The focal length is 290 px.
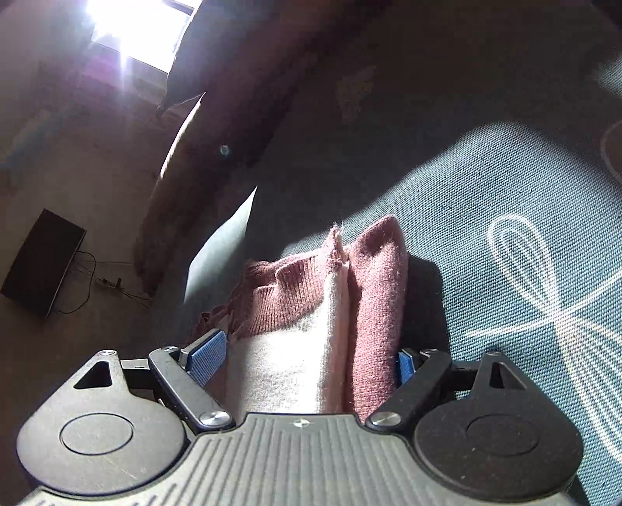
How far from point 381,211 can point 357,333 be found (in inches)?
3.31

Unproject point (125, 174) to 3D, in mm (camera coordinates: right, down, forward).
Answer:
(-1597, -840, 2196)

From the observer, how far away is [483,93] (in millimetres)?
135

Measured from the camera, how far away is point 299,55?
52.2 centimetres

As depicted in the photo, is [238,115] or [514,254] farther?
[238,115]

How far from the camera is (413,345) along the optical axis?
0.128 meters

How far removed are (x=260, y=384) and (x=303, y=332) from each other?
2.05 inches

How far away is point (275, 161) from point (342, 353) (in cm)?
36.1

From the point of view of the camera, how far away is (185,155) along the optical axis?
77.0 cm

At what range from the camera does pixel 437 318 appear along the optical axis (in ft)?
0.402

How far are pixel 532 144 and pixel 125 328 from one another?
2189mm

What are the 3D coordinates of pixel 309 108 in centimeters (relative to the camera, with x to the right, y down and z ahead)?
(1.3, -25.3, 41.4)

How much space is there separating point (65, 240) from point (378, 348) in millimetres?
2280

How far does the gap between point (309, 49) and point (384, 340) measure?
64.0cm

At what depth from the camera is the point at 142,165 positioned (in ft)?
7.746

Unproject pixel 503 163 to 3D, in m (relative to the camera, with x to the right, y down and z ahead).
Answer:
(0.103, -0.053, 0.114)

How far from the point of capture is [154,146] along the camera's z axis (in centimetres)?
230.4

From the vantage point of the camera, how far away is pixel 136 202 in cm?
217.8

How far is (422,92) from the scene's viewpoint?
189mm

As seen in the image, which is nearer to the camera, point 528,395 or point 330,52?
point 528,395

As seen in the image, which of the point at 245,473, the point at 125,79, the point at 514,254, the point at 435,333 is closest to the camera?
the point at 245,473

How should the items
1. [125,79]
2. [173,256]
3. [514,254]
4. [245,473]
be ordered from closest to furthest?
1. [245,473]
2. [514,254]
3. [173,256]
4. [125,79]
